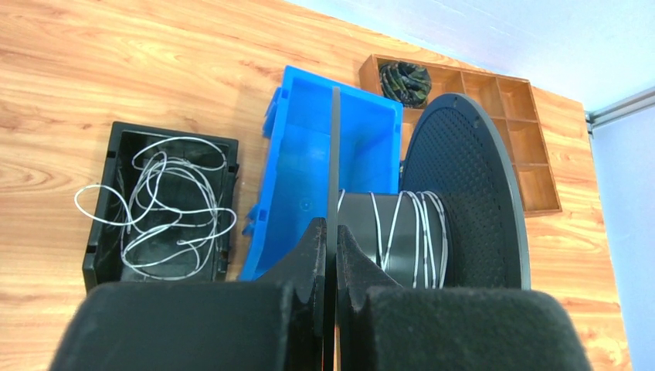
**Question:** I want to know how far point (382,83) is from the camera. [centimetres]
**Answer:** 50.5 cm

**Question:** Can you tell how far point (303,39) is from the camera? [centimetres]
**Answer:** 52.3 cm

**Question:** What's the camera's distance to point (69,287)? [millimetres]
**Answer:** 340 mm

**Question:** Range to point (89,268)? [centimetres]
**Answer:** 28.6 cm

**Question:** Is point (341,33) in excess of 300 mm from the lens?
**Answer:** Yes

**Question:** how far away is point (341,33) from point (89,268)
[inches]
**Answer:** 18.9 in

